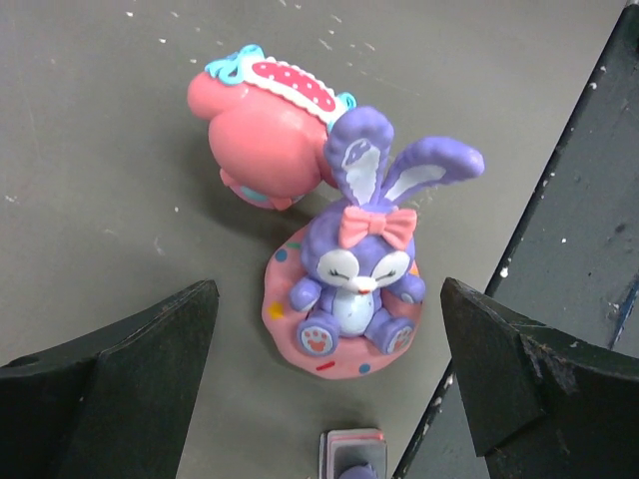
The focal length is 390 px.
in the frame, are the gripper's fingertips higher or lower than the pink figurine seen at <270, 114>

lower

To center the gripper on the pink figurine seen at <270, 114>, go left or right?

left

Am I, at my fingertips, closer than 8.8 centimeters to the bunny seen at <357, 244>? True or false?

true

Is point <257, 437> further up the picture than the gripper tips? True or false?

false

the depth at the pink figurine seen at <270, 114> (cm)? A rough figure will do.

11 centimeters

